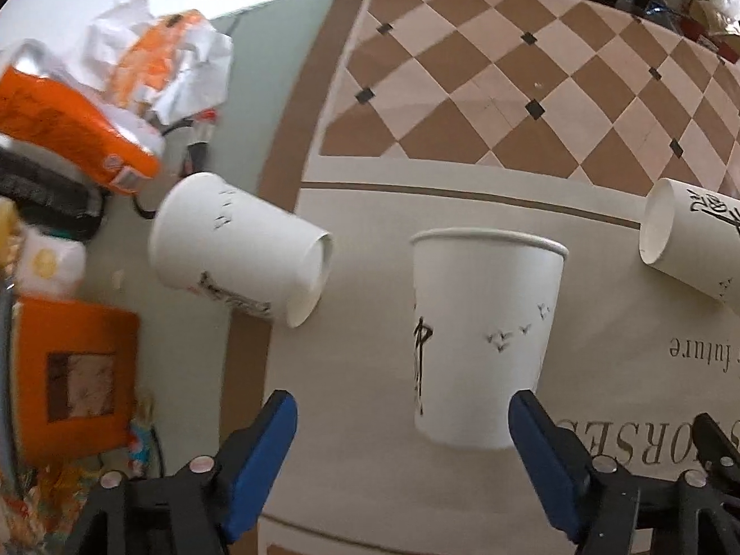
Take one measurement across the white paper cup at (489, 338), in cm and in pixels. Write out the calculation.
True size ~ 5.8 cm
Edges: (414, 334), (547, 342)
Apparent size = sqrt((547 - 414)**2 + (342 - 334)**2) = 133 px
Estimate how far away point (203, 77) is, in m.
0.247
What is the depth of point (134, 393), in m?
0.218
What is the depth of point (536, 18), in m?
0.212
